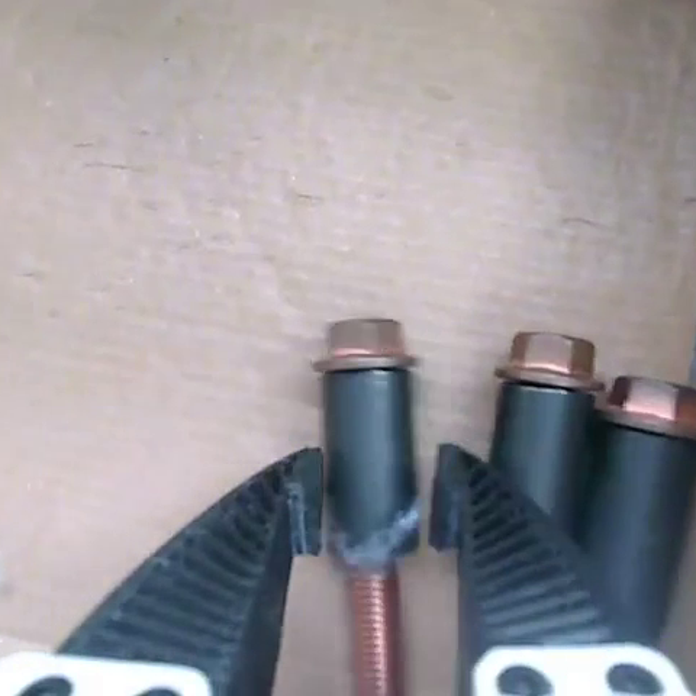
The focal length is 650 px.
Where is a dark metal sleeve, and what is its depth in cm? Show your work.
Pixel: (367, 402)
Edge pixels: (327, 467), (413, 462)
Size in pixels = sqrt((413 - 327)^2 + (467 - 462)^2) = 86 px
Real size: about 1.8 cm
Depth = focal length * real size / size in pixels = 650 * 1.8 / 86 = 13.6 cm
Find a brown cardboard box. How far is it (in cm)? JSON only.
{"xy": [183, 181], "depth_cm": 15.9}
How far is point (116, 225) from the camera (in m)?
0.16
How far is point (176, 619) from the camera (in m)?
0.09
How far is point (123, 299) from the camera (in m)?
0.16
